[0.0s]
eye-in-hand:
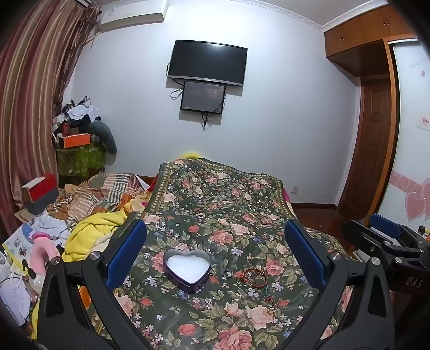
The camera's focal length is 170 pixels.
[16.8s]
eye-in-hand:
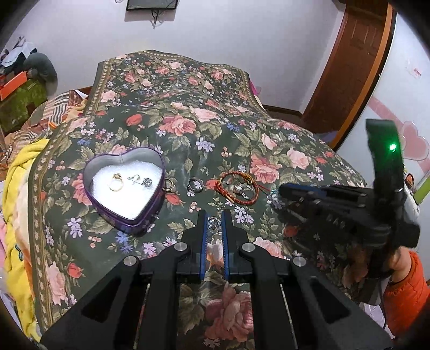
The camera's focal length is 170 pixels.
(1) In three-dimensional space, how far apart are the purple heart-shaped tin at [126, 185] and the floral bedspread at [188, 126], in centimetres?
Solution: They're about 14 cm apart.
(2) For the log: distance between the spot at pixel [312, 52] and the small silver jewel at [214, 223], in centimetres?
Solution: approx 222 cm
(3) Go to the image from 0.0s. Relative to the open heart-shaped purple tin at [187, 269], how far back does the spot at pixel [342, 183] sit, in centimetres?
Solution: It's 155 cm deeper.
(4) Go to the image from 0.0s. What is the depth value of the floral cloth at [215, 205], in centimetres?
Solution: Estimated at 68 cm.
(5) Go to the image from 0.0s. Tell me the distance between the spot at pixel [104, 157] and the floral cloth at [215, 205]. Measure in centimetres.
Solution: Looks like 156 cm.
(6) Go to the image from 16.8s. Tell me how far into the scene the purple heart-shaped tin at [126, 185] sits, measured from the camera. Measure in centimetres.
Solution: About 16 cm from the camera.
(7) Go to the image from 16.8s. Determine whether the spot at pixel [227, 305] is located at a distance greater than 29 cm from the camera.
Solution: Nope.
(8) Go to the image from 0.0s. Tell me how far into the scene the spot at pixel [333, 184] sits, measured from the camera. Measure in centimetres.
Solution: 187 cm.
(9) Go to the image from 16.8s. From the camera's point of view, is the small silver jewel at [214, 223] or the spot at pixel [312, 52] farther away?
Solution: That would be the spot at pixel [312, 52].
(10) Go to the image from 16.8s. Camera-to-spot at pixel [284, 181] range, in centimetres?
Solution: Estimated at 24 cm.
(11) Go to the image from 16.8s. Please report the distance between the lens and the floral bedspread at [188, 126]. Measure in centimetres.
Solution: Depth: 25 cm.
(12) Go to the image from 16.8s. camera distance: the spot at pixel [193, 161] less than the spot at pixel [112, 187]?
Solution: Nope.
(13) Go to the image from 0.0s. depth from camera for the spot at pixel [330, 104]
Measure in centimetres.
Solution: Roughly 153 cm from the viewpoint.
